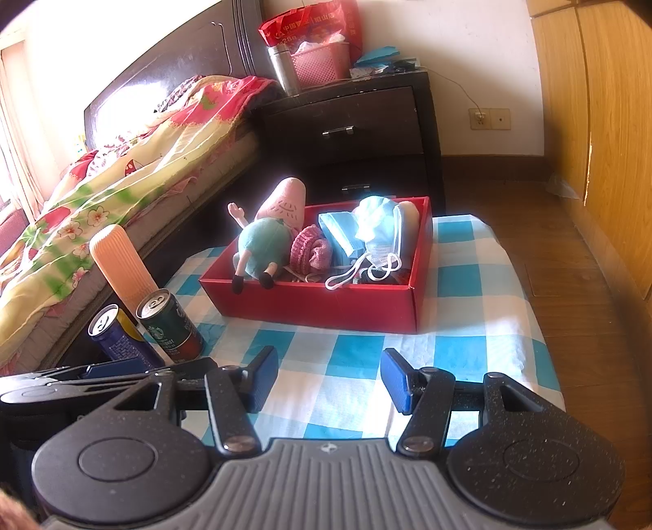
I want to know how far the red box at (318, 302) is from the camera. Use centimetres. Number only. 32.5
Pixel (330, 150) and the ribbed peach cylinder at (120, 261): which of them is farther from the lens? pixel (330, 150)
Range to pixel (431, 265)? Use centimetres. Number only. 38.3
